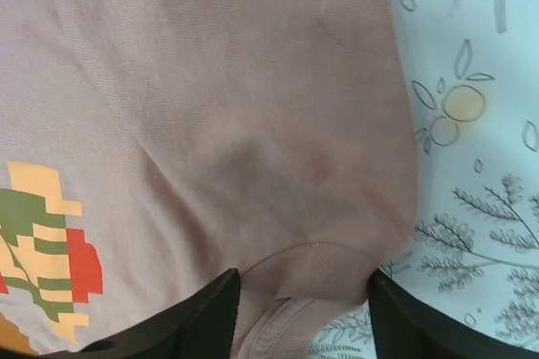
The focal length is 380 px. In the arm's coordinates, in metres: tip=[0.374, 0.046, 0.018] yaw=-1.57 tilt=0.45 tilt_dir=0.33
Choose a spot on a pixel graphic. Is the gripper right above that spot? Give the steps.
Pixel graphic: at (43, 243)
Spot straight below the gripper: (302, 276)
Gap right in the image ≈ -0.115 m
Gap up in the image ≈ 0.005 m
Image right, in the arm's axes = (cos(yaw), sin(yaw)) = (cos(-1.57), sin(-1.57)) = (0.001, -1.000)
Image up, in the arm's axes = (-sin(yaw), cos(yaw)) = (1.000, 0.001)
Move = gap right * image right + gap up * image up = -0.115 * (0.001, -1.000) + 0.005 * (1.000, 0.001) = (0.005, 0.115) m
Target = tip + move = (0.374, 0.046) + (0.005, 0.115) = (0.379, 0.161) m
Distance to move = sqrt(0.005^2 + 0.115^2) = 0.115 m
Lined up (within 0.02 m)? 0.115 >= 0.02, so no
